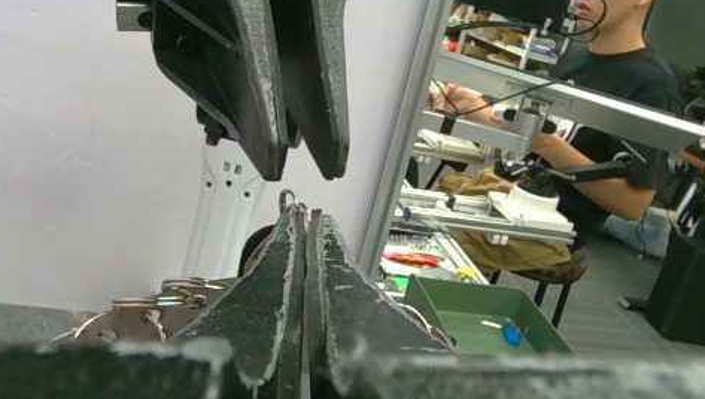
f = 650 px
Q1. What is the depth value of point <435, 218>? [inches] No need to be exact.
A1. Around 56 inches.

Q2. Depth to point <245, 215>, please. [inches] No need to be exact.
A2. 22 inches, roughly.

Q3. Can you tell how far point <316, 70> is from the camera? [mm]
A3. Roughly 174 millimeters from the viewpoint.

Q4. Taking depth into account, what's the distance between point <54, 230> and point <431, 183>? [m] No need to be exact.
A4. Looks like 0.98 meters.

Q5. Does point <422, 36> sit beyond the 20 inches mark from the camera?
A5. yes

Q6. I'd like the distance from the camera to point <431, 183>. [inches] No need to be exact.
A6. 64 inches or so.

